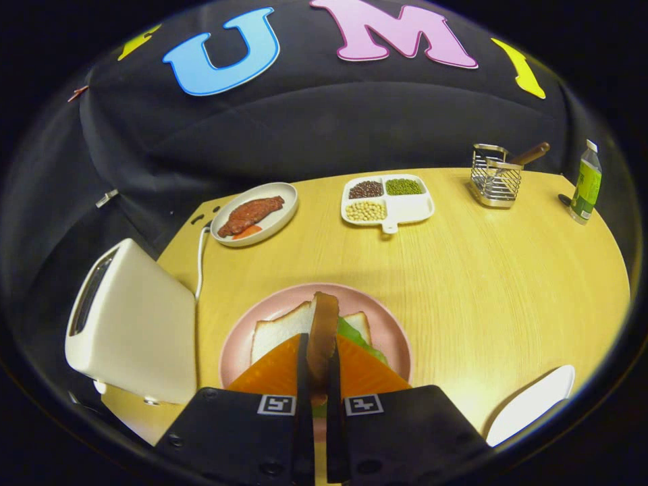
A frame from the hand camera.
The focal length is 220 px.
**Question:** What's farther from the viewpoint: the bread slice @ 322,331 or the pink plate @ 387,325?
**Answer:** The pink plate.

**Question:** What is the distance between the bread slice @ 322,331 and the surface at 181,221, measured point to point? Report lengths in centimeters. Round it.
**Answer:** 87 centimeters.

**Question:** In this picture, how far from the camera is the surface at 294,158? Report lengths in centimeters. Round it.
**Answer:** 53 centimeters.

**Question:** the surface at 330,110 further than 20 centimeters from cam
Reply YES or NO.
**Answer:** YES.

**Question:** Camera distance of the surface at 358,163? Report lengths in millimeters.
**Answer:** 517 millimeters.

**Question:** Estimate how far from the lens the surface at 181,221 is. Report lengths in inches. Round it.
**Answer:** 30 inches.

